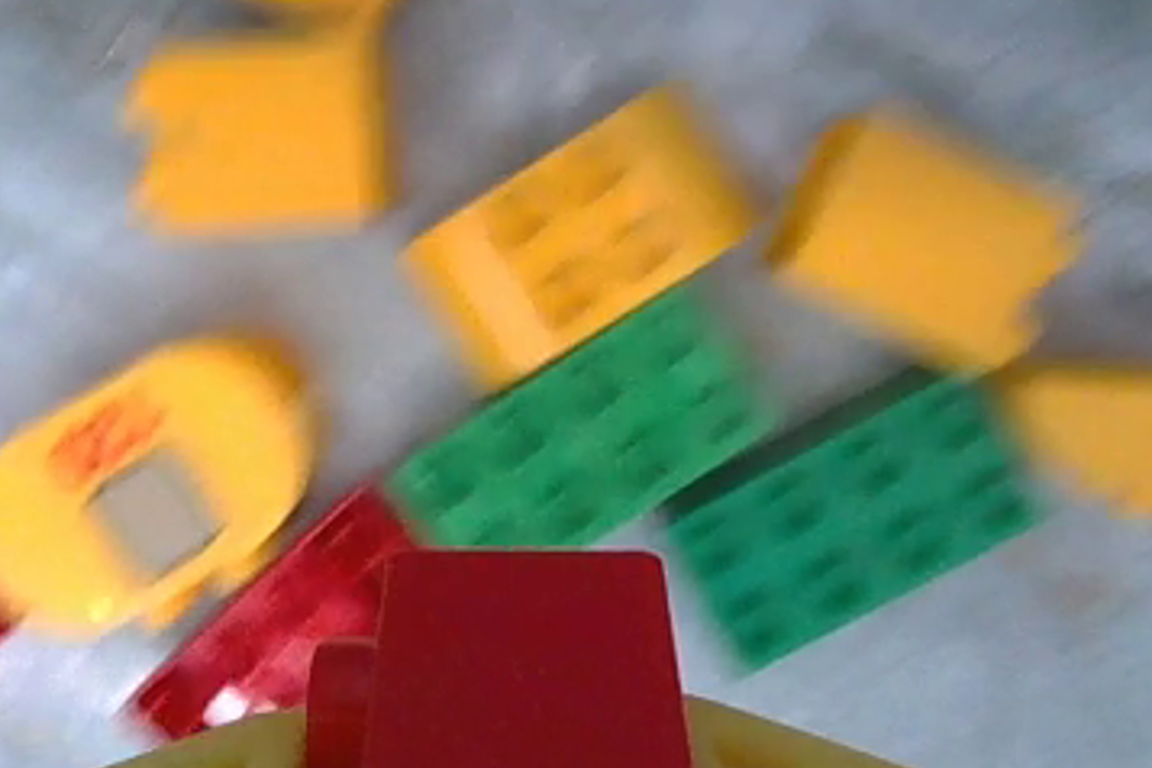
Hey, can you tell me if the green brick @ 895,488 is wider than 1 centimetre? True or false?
true
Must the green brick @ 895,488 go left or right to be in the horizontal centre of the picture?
left
